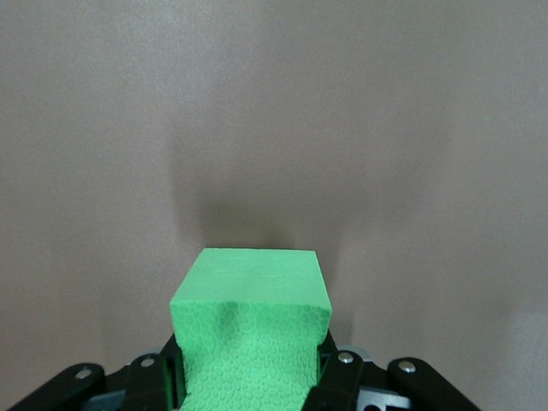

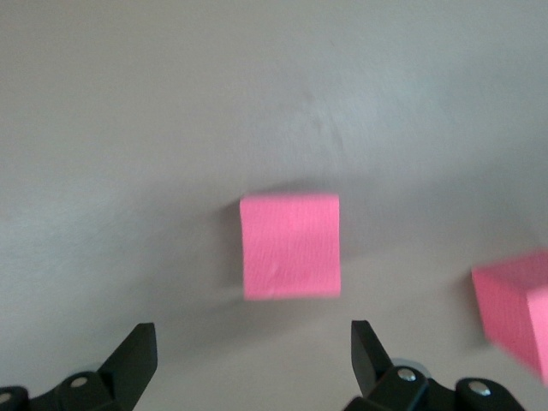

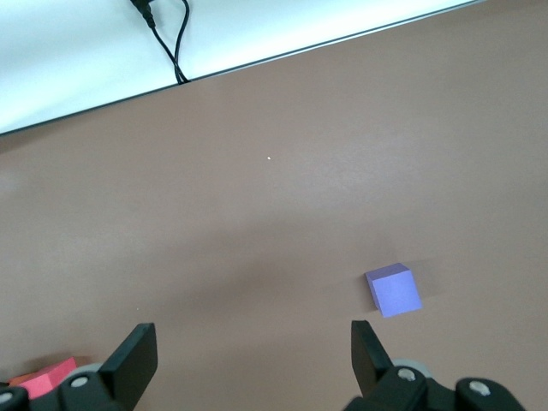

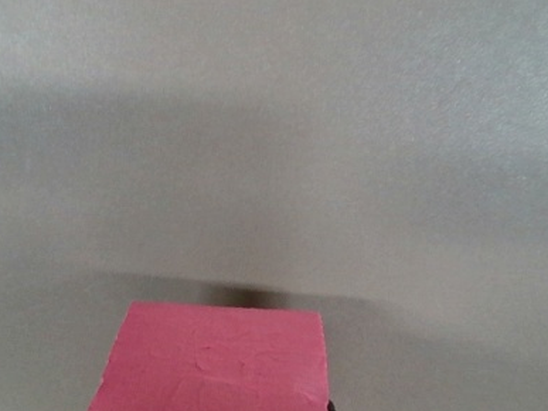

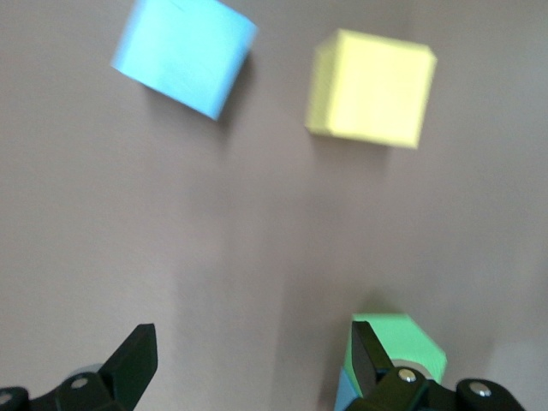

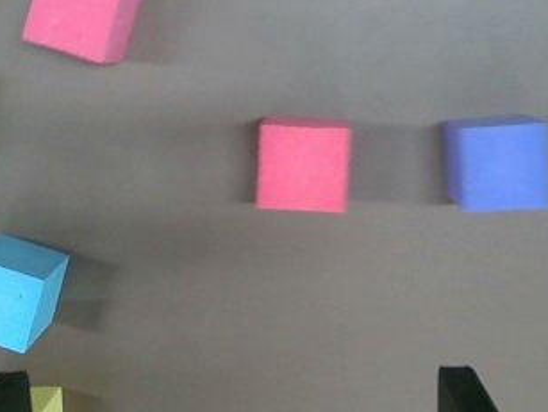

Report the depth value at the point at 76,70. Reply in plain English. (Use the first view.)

It's roughly 15.9cm from the lens.

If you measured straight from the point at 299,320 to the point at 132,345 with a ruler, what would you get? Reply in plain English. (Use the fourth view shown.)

Approximately 5.3cm.

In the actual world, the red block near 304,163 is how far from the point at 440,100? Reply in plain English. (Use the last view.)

Looks like 12.6cm.

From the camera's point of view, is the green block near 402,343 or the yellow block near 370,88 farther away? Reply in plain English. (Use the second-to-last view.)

That's the green block.

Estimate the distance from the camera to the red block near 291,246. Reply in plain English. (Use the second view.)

It's about 19.9cm away.

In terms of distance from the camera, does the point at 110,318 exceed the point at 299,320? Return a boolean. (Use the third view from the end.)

True

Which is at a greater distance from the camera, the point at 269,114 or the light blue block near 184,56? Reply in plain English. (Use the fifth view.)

That would be the point at 269,114.

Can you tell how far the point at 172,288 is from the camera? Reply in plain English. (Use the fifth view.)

Roughly 28.7cm from the viewpoint.

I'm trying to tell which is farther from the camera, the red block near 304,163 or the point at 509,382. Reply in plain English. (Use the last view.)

The point at 509,382 sits farther back.

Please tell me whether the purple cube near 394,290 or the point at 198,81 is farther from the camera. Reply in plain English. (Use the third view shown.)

The point at 198,81 is further away.

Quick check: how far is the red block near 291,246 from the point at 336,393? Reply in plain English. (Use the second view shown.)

Looks like 15.5cm.

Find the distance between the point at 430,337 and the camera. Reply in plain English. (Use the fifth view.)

34.1cm from the camera.

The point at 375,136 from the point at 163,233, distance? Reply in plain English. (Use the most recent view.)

18.5cm or so.

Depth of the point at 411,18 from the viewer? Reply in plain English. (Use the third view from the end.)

Somewhere near 19.4cm.

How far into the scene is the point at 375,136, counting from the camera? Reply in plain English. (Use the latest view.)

Looks like 53.3cm.

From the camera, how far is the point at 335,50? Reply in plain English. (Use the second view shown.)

Depth: 24.5cm.

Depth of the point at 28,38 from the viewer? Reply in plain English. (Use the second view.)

About 24.0cm from the camera.

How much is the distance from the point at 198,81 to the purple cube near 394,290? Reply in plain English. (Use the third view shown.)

It comes to 47.5cm.

